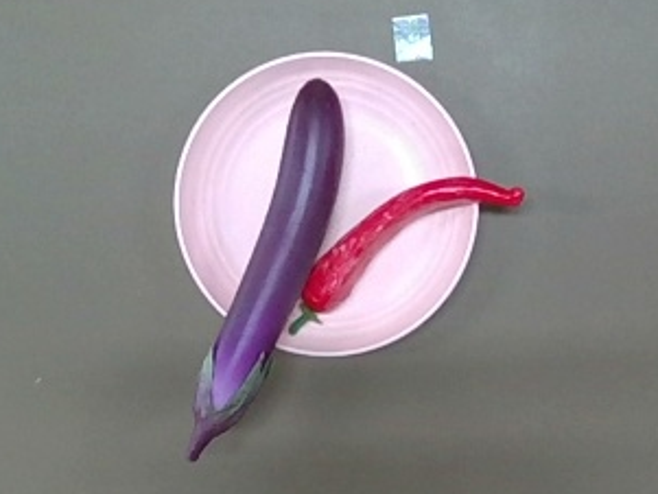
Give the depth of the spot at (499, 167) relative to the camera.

Estimated at 0.559 m.

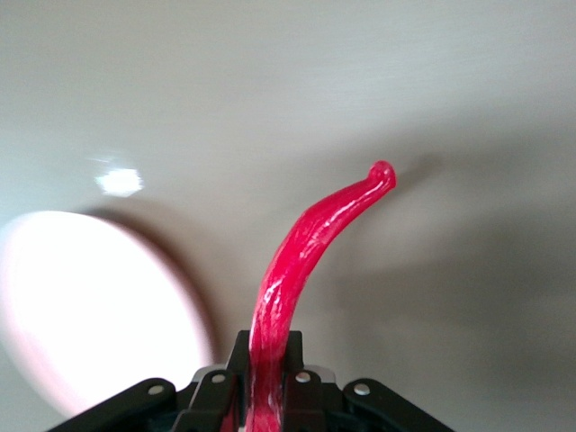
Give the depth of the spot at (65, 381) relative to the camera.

Estimated at 0.307 m.

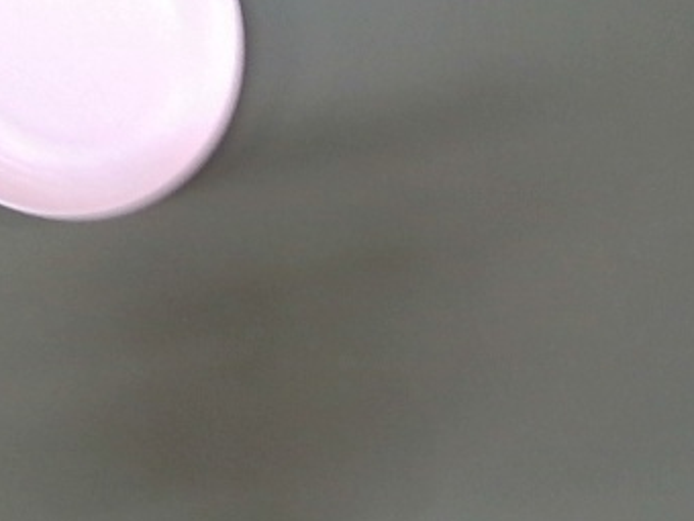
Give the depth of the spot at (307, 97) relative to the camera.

Estimated at 0.465 m.

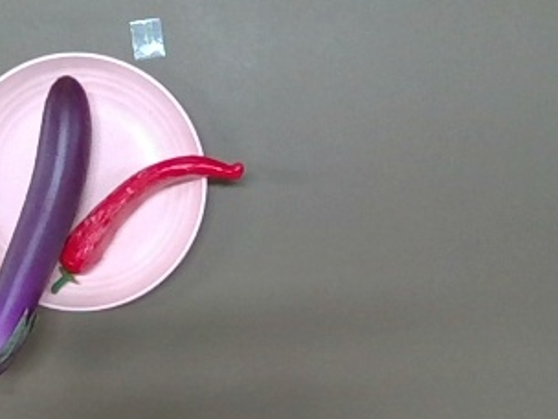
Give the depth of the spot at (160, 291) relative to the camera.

Estimated at 0.566 m.

